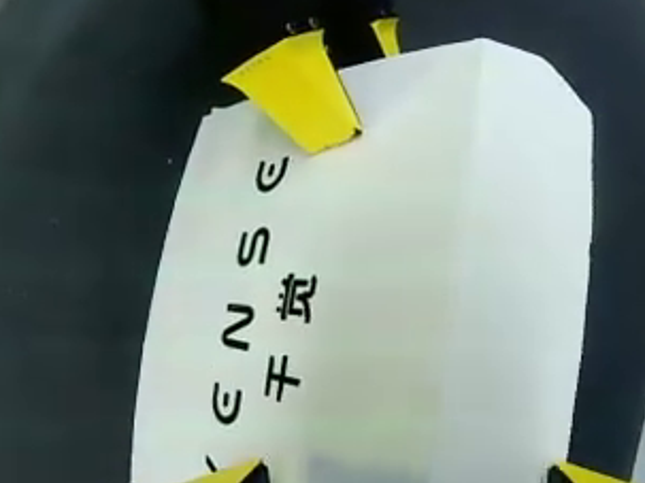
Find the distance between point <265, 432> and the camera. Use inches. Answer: Around 4.8 in.
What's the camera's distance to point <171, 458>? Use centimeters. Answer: 14.5 cm or so.
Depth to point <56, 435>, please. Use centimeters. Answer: 22.5 cm, roughly.
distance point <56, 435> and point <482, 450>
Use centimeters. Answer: I get 25.4 cm.
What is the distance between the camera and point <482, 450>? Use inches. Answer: Roughly 3.6 in from the viewpoint.
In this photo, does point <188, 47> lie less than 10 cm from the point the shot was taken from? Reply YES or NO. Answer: NO
